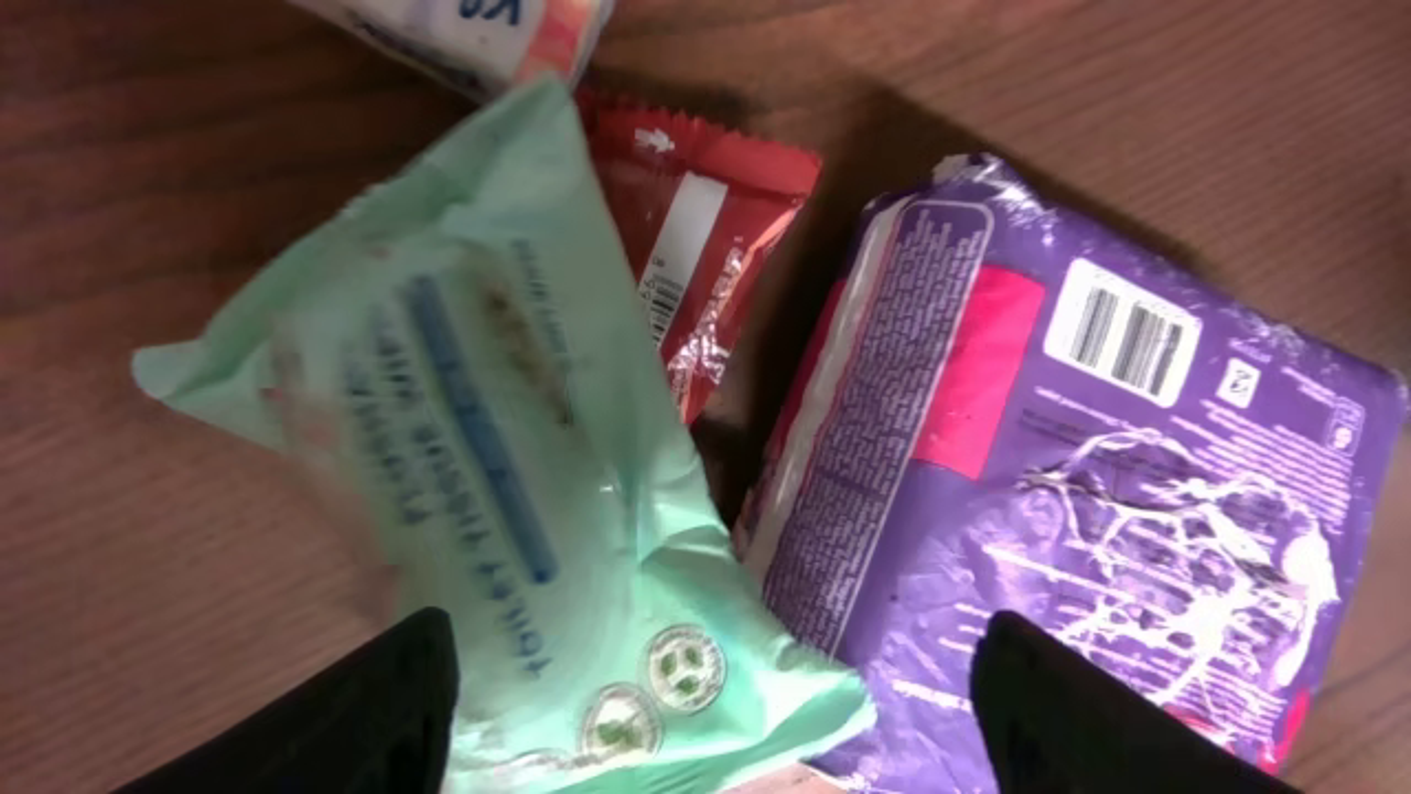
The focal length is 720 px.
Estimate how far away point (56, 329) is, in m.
0.133
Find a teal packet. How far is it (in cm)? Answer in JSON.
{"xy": [428, 353], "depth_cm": 9.9}
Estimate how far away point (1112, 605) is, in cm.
13.5
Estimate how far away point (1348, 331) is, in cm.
22.5
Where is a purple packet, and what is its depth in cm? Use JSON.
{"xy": [1081, 451], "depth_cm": 13.0}
